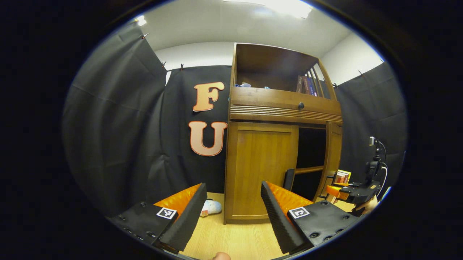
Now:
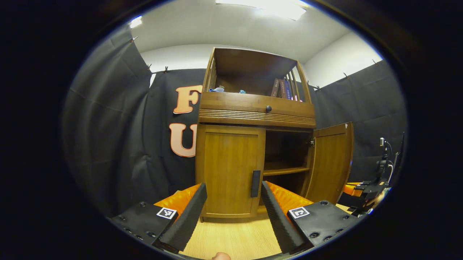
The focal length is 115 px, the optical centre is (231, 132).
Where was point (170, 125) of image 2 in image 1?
[190, 124]
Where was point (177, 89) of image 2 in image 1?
[195, 86]
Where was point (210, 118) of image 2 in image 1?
[243, 115]
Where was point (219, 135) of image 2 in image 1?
[252, 132]
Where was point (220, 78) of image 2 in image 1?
[241, 75]
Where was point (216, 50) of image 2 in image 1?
[238, 45]
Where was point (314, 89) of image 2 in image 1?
[331, 86]
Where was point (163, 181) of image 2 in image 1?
[181, 182]
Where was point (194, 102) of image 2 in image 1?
[214, 99]
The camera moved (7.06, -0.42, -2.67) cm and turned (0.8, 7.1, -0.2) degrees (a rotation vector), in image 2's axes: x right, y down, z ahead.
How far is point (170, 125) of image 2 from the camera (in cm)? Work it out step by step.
Match in image 1: (190, 124)
Lens distortion: too large to triangulate
Depth: about 87.9 cm
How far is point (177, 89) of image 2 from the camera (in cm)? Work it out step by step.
Match in image 1: (195, 86)
Lens distortion: too large to triangulate
Depth: about 94.2 cm
